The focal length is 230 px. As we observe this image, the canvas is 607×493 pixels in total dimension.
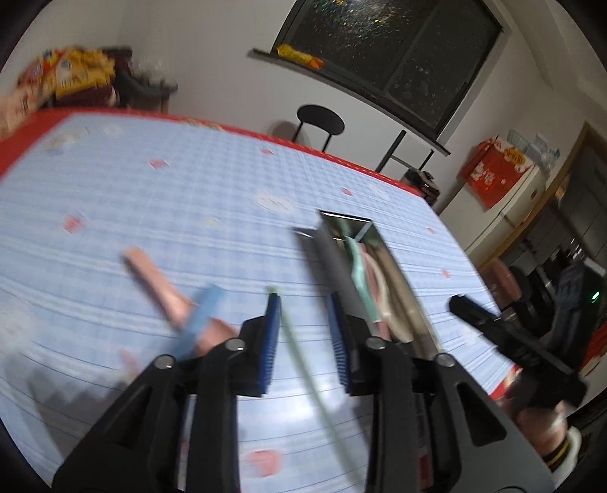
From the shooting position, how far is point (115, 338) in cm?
12.8

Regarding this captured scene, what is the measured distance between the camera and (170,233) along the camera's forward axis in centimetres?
22.3

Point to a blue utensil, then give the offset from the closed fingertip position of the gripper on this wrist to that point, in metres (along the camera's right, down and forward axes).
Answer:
[201, 319], offset (-0.077, 0.023, 0.029)

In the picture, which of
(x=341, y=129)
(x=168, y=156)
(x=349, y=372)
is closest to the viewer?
(x=349, y=372)

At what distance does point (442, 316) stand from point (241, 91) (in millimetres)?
1231

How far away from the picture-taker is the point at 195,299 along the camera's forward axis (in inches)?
7.41

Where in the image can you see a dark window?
(398, 49)

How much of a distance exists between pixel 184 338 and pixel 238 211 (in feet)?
0.607

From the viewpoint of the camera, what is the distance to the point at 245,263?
24.1 centimetres

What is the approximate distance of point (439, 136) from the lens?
1503 mm

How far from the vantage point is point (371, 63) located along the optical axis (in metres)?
1.060

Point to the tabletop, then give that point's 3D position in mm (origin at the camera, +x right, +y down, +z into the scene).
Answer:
(159, 197), at (-178, -57, 247)

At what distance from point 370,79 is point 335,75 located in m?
0.267

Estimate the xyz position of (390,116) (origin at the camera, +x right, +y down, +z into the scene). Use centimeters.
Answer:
(54.8, -79.9, 124.2)

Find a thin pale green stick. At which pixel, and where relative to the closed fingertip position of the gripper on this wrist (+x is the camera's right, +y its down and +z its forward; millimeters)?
[306, 371], offset (3, 78, 54)

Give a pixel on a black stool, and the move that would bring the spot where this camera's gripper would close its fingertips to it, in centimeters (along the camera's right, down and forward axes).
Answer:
(321,121), offset (8.6, -62.6, 89.5)

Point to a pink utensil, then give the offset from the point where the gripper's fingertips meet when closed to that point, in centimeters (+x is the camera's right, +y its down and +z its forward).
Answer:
[159, 288], offset (-11.5, 0.1, 2.9)

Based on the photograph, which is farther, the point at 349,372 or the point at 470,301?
the point at 470,301

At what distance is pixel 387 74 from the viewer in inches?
44.42

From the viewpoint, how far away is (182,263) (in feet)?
0.675

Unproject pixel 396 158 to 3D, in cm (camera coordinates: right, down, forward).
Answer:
(65.8, -60.0, 148.3)

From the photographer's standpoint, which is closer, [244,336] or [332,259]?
[244,336]

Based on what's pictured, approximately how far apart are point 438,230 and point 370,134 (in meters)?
0.990
